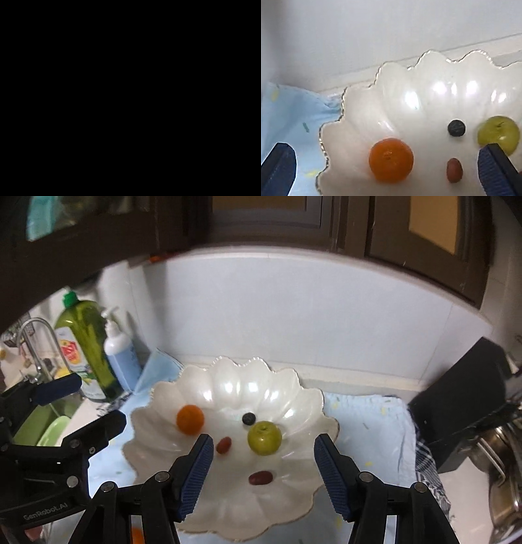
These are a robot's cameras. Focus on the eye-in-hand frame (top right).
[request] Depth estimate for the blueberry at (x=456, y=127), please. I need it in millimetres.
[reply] Somewhere near 328 millimetres.
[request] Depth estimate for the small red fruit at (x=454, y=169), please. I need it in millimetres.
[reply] Somewhere near 282 millimetres.
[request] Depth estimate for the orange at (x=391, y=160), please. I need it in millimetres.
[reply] Somewhere near 277 millimetres.
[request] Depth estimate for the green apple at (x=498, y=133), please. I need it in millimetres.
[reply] Somewhere near 279 millimetres.
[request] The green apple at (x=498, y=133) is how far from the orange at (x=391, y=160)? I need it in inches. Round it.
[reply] Close to 5 inches.
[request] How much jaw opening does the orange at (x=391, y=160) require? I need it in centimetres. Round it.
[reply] That'd be about 5 centimetres.
